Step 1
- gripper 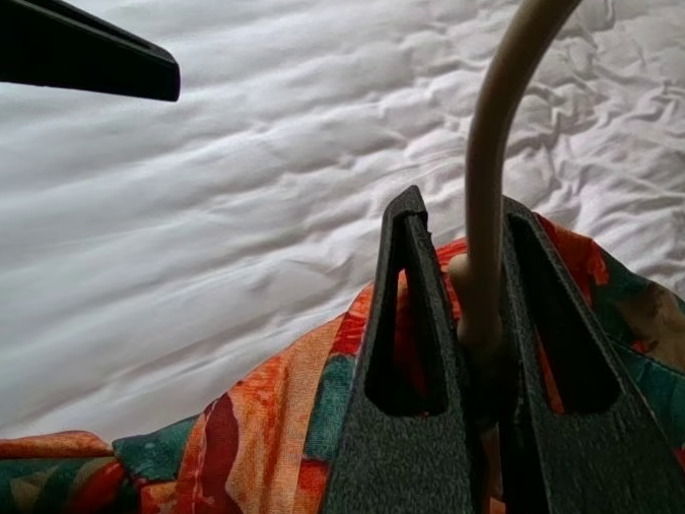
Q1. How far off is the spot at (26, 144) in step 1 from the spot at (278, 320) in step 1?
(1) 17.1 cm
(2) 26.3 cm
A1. 2

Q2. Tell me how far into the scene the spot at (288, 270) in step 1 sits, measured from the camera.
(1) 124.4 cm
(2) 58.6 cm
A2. 2

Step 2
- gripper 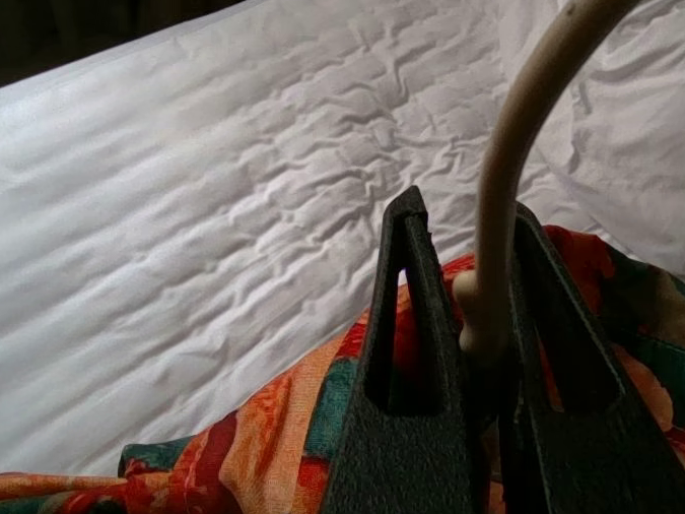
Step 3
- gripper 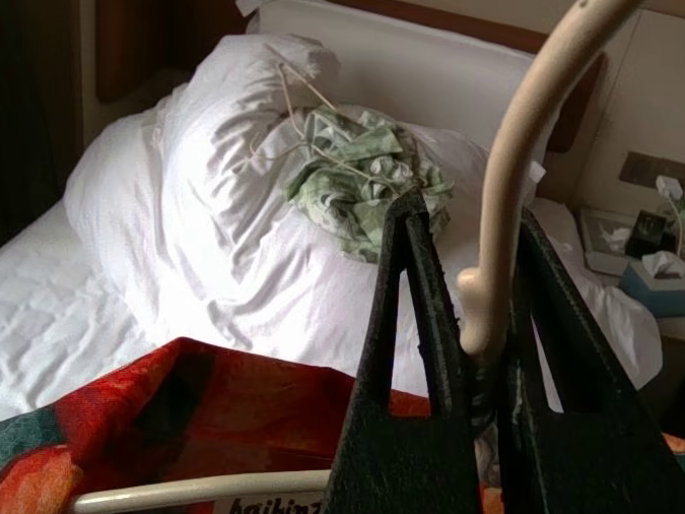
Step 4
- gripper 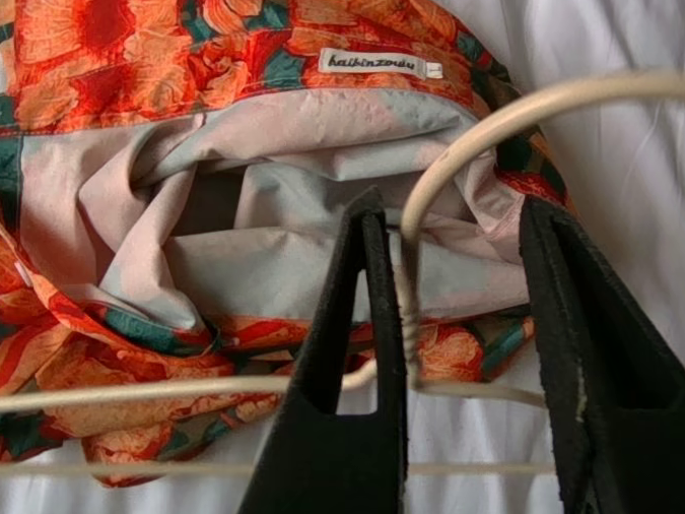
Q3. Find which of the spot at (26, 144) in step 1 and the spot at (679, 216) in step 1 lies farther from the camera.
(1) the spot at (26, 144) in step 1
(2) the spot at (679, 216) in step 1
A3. 2

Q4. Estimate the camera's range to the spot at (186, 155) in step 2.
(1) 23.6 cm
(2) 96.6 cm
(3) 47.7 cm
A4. 2

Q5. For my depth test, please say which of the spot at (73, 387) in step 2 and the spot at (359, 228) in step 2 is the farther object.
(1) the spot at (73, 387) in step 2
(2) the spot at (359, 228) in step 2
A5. 2

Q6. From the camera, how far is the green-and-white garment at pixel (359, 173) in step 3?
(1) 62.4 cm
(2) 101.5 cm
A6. 2

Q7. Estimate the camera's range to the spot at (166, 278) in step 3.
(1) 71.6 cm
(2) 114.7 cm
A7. 2

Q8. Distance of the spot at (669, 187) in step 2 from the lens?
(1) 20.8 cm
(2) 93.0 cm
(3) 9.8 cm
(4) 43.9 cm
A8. 2

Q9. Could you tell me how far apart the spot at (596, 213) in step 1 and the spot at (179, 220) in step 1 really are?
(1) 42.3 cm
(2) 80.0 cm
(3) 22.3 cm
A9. 1

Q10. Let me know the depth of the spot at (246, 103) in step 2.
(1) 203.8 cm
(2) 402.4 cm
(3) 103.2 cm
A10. 3

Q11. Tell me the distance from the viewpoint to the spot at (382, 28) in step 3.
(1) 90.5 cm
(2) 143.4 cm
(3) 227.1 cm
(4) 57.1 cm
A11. 2

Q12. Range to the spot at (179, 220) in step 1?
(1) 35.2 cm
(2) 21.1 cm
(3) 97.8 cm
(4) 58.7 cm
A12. 4

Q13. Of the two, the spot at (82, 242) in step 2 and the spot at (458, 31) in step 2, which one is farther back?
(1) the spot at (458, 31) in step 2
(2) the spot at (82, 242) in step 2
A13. 1

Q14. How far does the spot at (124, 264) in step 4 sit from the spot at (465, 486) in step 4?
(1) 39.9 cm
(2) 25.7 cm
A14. 2

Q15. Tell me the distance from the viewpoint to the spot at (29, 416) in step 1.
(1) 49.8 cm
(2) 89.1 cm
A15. 1

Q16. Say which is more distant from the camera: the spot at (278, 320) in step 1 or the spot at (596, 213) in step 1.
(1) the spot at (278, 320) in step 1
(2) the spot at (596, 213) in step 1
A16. 2

